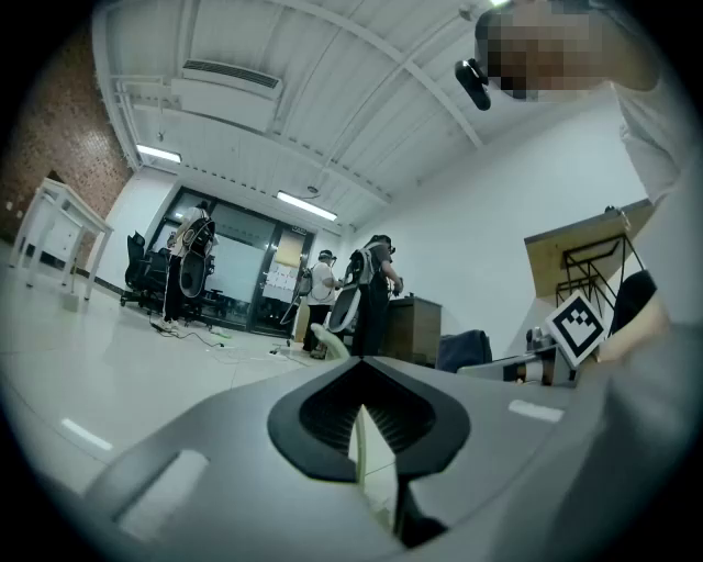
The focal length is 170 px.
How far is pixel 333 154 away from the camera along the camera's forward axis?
216.6cm

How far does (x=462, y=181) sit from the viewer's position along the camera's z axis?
1706 millimetres

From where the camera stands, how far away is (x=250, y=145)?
2.032 meters

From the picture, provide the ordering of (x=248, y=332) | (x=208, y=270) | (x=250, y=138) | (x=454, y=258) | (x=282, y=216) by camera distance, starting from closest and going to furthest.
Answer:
(x=454, y=258)
(x=250, y=138)
(x=208, y=270)
(x=248, y=332)
(x=282, y=216)

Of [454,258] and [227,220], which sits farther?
[227,220]

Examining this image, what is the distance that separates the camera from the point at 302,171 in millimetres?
2618

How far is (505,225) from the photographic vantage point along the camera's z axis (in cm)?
120.8

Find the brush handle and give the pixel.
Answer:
[331,338]

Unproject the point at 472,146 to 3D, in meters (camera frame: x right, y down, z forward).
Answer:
(1.611, -1.816, 1.628)

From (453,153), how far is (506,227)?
1478 millimetres

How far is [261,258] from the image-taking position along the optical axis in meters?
3.227

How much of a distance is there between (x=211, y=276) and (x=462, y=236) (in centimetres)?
409.9

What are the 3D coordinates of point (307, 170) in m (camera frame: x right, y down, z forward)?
(-0.857, -1.918, 2.584)

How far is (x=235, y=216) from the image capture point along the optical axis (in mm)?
3074

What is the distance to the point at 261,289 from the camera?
3110 millimetres

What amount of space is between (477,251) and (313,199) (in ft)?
10.159

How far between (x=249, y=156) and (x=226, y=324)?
3.061 meters

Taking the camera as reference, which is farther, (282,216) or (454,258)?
(282,216)
